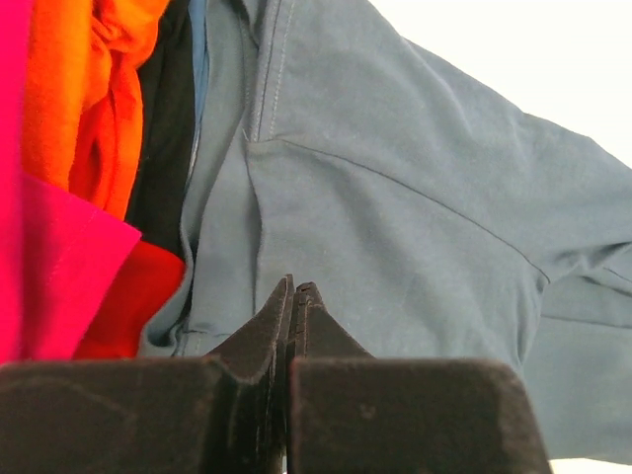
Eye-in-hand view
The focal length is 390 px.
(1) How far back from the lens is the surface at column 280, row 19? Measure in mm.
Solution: about 187 millimetres
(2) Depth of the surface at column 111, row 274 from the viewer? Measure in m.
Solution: about 0.121 metres
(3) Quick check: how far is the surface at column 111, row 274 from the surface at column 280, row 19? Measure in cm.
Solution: about 14.4 centimetres
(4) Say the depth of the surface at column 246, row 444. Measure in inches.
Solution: about 2.2 inches
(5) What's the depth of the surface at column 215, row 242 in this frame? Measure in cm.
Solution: about 18.7 centimetres
